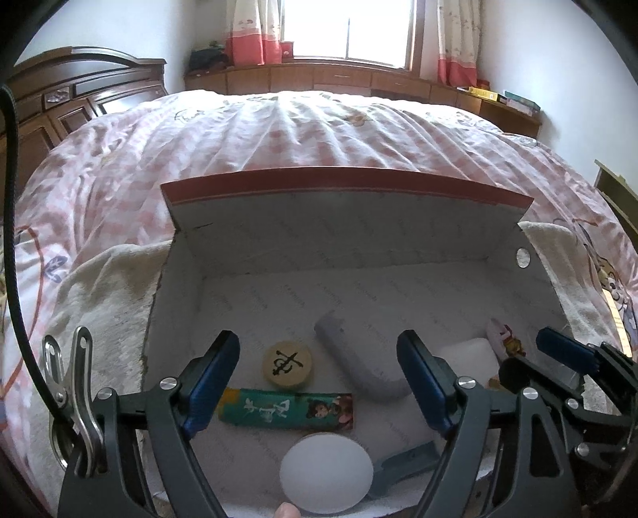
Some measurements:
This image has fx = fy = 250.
1. Depth of pixel <503, 323> from the viewer? [cm] Digits only.
16.8
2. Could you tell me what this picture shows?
Dark gripper jaws with blue pads reach into an open white box of small items, including a round wooden-looking game piece and a white disc, in front of a bed with pink checked bedding near a bright window.
3. How far into the scene is pixel <459, 371>, counting from the camera? [cm] Digits only.
12.5
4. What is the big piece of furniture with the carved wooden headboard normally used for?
It is a bed, used for sleeping and resting.
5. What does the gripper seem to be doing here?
It seems to be reaching into an open box to pick up or place small items.
